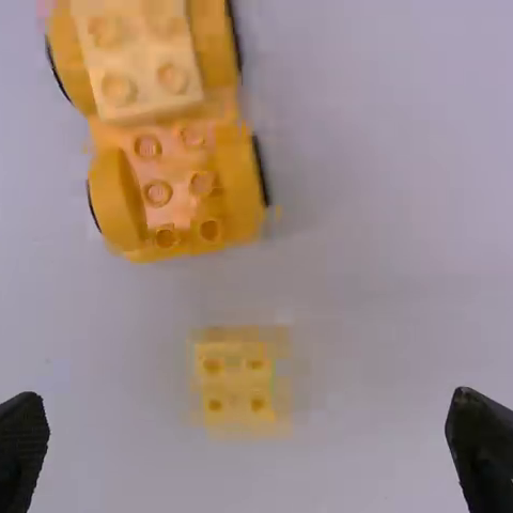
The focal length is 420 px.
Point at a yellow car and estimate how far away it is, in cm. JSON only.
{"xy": [148, 68], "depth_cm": 11.3}
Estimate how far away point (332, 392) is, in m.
0.178
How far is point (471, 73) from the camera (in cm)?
14.8
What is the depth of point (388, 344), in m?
0.173
